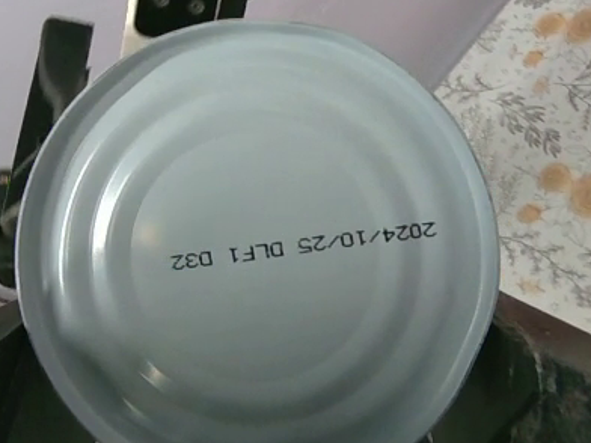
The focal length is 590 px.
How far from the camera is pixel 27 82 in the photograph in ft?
1.950

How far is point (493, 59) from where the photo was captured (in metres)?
0.641

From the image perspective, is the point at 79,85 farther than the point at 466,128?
No

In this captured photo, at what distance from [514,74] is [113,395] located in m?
0.607

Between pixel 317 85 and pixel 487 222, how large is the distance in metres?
0.033

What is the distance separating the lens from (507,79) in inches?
24.26

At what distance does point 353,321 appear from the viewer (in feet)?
0.293

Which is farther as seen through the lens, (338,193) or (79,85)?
(79,85)

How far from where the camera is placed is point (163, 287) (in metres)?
0.089

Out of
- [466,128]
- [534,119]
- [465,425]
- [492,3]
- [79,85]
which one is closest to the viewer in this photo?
[465,425]

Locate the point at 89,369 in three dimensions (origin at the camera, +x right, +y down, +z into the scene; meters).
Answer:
(-0.031, 0.022, 0.088)

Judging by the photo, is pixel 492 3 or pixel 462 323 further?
pixel 492 3

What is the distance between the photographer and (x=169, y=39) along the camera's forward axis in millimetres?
88

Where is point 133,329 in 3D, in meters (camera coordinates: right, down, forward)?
(-0.024, 0.016, 0.089)

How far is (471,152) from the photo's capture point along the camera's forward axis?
0.090 m

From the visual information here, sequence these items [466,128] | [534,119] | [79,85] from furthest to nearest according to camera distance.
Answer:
[466,128] > [534,119] > [79,85]

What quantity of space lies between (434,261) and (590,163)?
486mm

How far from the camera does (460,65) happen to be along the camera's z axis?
676 mm

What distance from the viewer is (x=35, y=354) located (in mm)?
90

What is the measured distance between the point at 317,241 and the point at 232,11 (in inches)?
9.81

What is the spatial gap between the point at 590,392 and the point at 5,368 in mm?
75

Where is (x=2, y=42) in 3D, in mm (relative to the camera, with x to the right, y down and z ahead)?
(-293, -178, 564)
